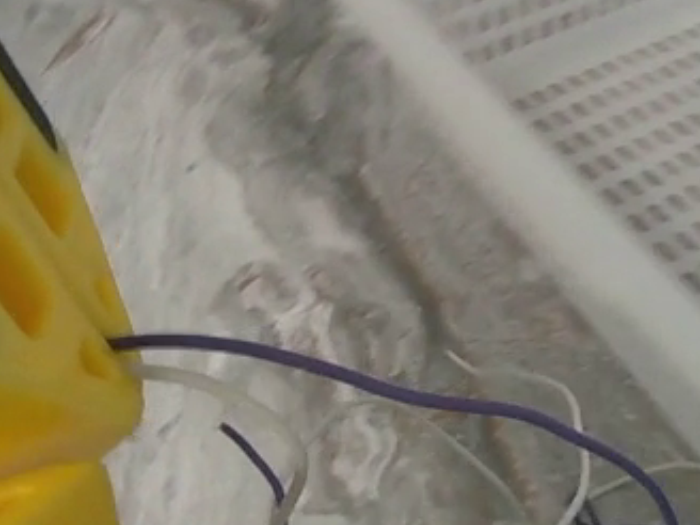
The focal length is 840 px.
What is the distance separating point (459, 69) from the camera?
8.67 inches

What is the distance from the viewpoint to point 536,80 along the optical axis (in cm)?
36.0

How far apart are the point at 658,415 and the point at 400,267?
0.105m

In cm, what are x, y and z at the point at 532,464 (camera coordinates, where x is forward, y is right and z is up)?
(26.2, 5.7, -6.2)

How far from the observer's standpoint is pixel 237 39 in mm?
412

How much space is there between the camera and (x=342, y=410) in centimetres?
28.1

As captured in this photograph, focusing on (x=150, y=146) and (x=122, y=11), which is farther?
(x=122, y=11)

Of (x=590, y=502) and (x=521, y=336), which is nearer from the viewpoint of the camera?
(x=590, y=502)

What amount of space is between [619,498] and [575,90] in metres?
0.180

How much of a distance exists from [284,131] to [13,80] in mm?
261

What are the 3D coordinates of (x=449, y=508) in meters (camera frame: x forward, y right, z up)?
(0.257, 0.030, -0.074)

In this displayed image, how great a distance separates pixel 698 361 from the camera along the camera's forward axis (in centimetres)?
16.0

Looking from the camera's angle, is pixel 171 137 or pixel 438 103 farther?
pixel 171 137

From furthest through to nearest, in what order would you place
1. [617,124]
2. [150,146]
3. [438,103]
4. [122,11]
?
[122,11], [150,146], [617,124], [438,103]

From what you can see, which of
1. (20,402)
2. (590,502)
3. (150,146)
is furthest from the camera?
(150,146)

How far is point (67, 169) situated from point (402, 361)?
7.49 inches

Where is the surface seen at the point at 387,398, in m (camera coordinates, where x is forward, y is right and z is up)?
(0.282, 0.013, -0.044)

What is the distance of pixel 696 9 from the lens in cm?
37.9

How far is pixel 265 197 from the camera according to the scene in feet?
1.130

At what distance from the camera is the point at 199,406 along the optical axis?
289mm

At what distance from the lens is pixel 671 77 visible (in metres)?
0.353

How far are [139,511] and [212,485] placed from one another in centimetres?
2.3

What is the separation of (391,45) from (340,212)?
11.2 centimetres
